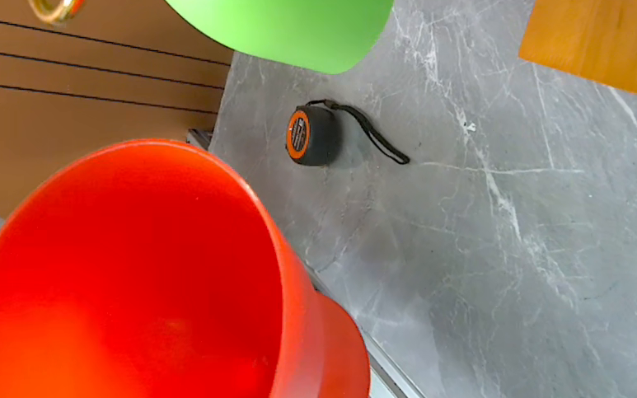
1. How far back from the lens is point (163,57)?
Roughly 74.8 centimetres.
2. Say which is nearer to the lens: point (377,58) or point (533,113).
Point (533,113).
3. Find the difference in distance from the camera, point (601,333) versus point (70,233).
Roughly 18.7 centimetres.
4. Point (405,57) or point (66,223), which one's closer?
Point (66,223).
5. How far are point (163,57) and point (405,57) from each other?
Roughly 40.3 centimetres.
